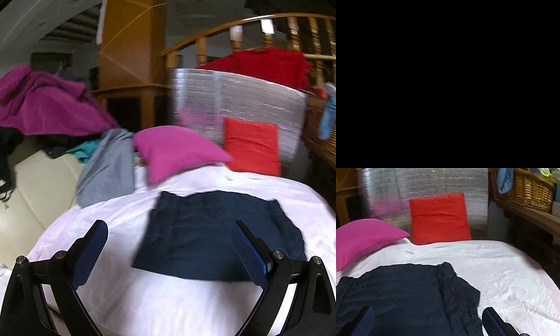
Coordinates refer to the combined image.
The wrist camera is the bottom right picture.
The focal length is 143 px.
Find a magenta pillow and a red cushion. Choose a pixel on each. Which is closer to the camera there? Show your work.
Magenta pillow: at (362, 240), depth: about 60.9 cm
Red cushion: at (439, 219), depth: about 91.8 cm
Compare the depths: 60.9 < 91.8
Closer to the camera: magenta pillow
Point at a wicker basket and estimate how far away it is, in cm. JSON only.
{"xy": [530, 189], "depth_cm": 51.6}
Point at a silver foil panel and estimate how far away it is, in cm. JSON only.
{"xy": [424, 177], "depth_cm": 89.8}
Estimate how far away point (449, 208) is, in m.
0.922
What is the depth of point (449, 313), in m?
0.342
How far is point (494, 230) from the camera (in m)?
1.084
